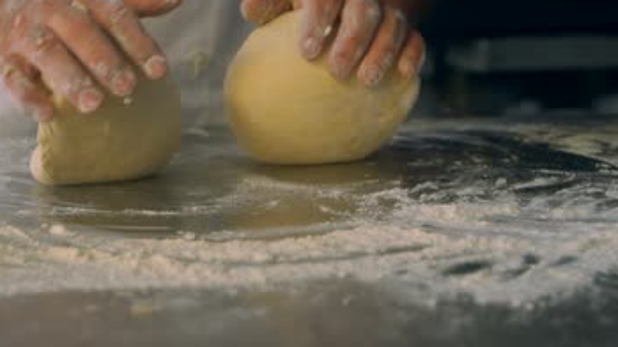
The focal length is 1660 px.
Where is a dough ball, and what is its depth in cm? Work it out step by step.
Position in the image: (307, 103)
Opposite edges: (225, 78), (397, 128)
Span in the image = √((397 - 225)² + (128 - 78)²) = 179 px
Physical span ≈ 15.0 cm
Distance = focal length × physical span / span in the image = 1660 × 15.0 / 179 = 139.1 cm
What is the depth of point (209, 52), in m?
1.639
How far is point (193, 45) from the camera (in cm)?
163.1
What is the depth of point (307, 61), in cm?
137.6
